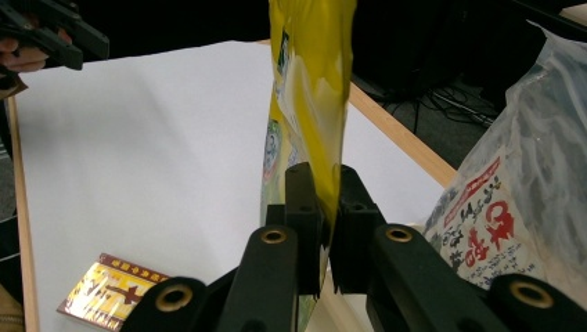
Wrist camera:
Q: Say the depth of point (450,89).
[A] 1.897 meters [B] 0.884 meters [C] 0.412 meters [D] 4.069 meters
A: [A]
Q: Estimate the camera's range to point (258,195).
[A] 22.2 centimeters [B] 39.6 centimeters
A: [B]
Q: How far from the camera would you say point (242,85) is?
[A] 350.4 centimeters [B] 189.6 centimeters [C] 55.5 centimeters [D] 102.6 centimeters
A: [C]
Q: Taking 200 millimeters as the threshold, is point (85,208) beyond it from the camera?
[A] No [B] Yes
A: [B]
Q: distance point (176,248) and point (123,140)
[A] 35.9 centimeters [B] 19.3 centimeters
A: [B]
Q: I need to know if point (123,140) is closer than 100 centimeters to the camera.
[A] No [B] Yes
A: [B]
